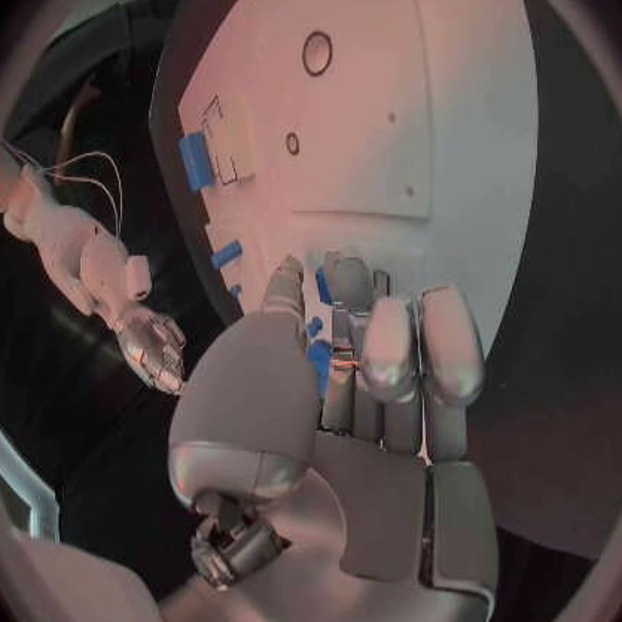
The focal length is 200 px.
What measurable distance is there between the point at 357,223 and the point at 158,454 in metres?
1.122

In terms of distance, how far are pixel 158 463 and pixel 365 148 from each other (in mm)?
1137

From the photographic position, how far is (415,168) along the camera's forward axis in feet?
0.270

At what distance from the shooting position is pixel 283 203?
16.5cm

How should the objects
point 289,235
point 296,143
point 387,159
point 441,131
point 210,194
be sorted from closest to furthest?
point 441,131
point 387,159
point 296,143
point 289,235
point 210,194

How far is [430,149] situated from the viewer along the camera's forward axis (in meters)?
0.075

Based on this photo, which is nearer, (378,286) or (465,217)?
(465,217)

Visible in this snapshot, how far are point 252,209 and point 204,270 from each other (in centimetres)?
34.7

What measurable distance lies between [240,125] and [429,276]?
182mm

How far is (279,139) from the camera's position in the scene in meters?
0.129

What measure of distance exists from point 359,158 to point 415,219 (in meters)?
0.041

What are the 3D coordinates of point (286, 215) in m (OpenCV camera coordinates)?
(-0.022, -0.068, 0.170)

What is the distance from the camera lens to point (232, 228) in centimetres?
23.5

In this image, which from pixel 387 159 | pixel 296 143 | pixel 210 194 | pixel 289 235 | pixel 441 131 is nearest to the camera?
pixel 441 131

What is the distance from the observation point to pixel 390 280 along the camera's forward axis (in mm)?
124

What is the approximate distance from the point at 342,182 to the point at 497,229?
3.50 inches

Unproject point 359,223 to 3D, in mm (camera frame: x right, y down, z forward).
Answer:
(31, -45, 124)

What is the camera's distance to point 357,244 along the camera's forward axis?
0.132 m

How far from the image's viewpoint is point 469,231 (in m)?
0.080

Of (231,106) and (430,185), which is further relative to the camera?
(231,106)

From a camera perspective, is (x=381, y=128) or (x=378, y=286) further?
(x=378, y=286)

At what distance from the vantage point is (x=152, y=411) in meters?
0.859

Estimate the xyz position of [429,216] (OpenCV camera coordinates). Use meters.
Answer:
(0.062, -0.040, 0.091)
